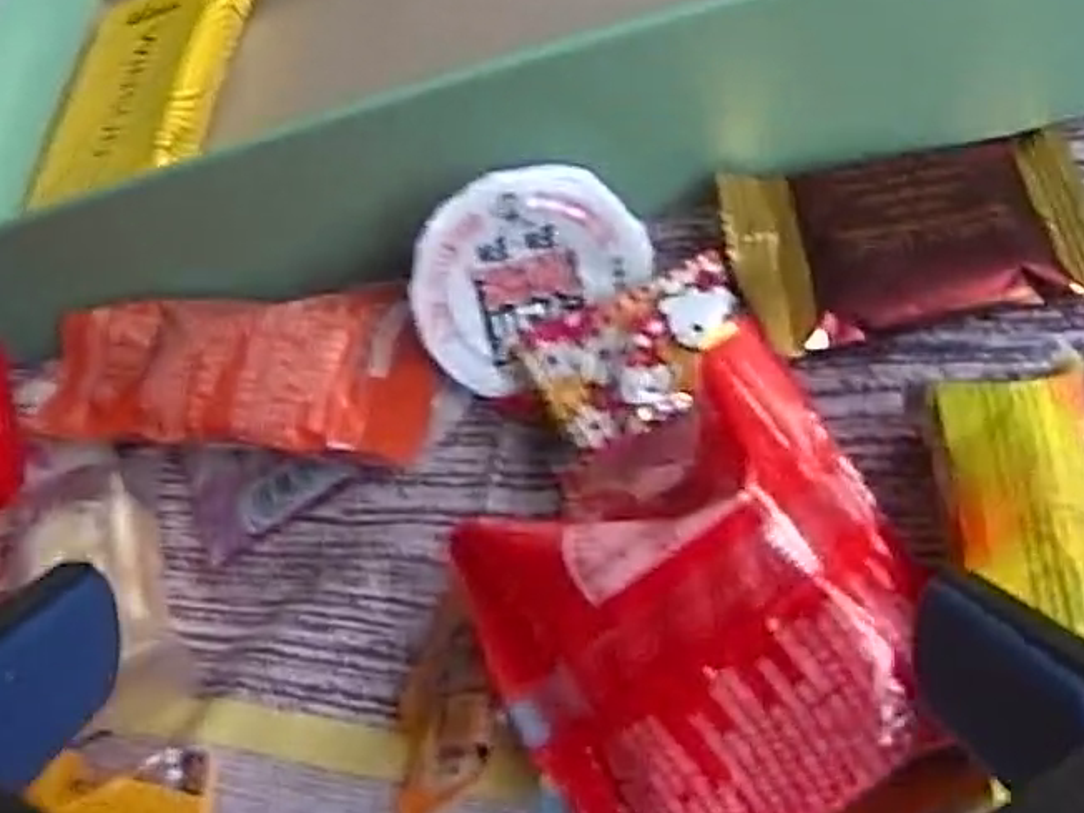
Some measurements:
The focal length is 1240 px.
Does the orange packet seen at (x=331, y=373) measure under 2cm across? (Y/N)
N
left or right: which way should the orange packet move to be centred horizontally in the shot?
right
